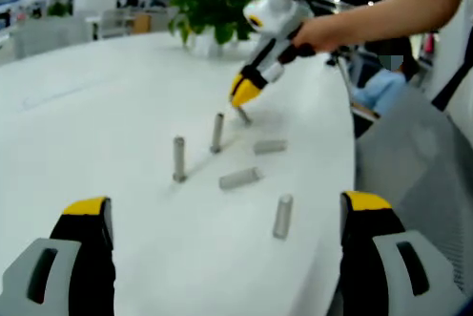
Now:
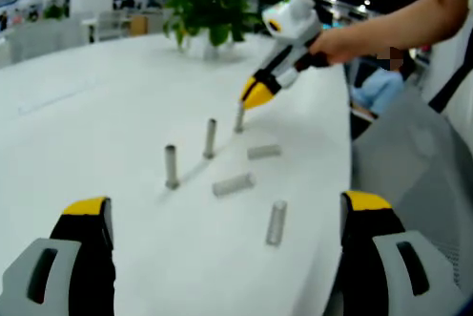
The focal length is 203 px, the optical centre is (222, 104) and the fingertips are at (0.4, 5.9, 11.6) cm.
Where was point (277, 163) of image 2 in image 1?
[284, 158]
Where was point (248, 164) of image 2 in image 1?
[254, 159]
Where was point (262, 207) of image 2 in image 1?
[268, 201]
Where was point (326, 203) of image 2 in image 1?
[329, 199]
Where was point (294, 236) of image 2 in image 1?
[299, 230]
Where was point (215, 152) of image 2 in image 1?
[221, 146]
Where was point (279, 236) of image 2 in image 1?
[285, 229]
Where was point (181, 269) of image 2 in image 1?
[187, 264]
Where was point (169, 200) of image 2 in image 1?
[175, 194]
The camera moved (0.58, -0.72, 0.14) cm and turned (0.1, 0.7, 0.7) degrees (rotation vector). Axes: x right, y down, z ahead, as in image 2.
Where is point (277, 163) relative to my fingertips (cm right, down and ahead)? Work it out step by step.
In image 1: (284, 158)
Lens distortion: small
Without the rotation = (284, 158) rotated by (-0.1, -0.7, -0.7) degrees = (282, 157)
Shift in y = 157 - 163 = -6 px, too small to triangulate
Depth ≈ 28.2 cm
Right of the camera ≈ 8.1 cm
Down from the camera ≈ 8.7 cm
Offset = (right, down, depth) - fingertips = (8.1, 8.7, 28.2) - (0.4, 5.9, 11.6) = (7.7, 2.8, 16.6) cm
Would closing now pinch that exact spot? no
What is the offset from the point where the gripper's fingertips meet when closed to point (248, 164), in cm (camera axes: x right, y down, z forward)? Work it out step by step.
In image 1: (254, 159)
Lens distortion: small
Without the rotation = (254, 159) rotated by (-0.1, -0.7, -0.7) degrees = (252, 159)
Shift in y = 159 - 164 = -5 px, too small to triangulate
Depth ≈ 27.4 cm
Right of the camera ≈ 3.6 cm
Down from the camera ≈ 8.4 cm
Offset = (right, down, depth) - fingertips = (3.6, 8.4, 27.4) - (0.4, 5.9, 11.6) = (3.2, 2.5, 15.8) cm
Would closing now pinch that exact spot? no
